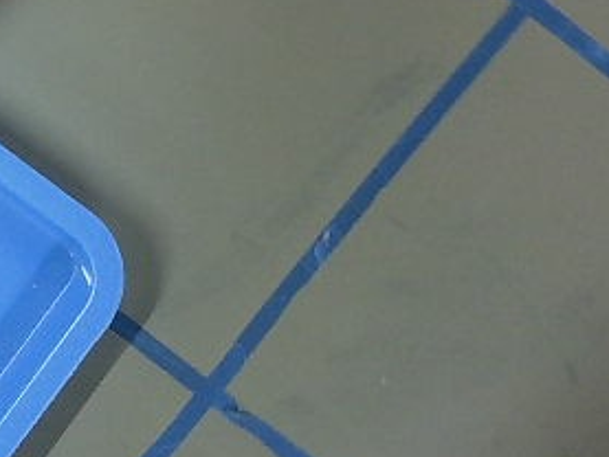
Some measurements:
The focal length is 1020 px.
Q1. How far is point (x=423, y=398) from me, looking through this camera? (in m)
A1. 0.505 meters or so.

Q2. How far is point (x=271, y=299) from where the picture was taken? (in m)
A2. I'd estimate 0.491 meters.

Q3. How far away does point (x=240, y=427) sit from the point where this was shot? (in m)
A3. Depth: 0.497 meters.

Q4. Estimate, in the real 3D scene, the distance from point (x=258, y=379) to point (x=271, y=299). (in m)
A4. It's about 0.039 meters.

Q5. Not the pixel distance, the real one: how far is point (x=240, y=427) from point (x=203, y=258)? (in m)
A5. roughly 0.084 meters

Q6. Estimate how far point (x=322, y=321) lies from point (x=533, y=387) in the physical scene. (in m)
A6. 0.105 meters

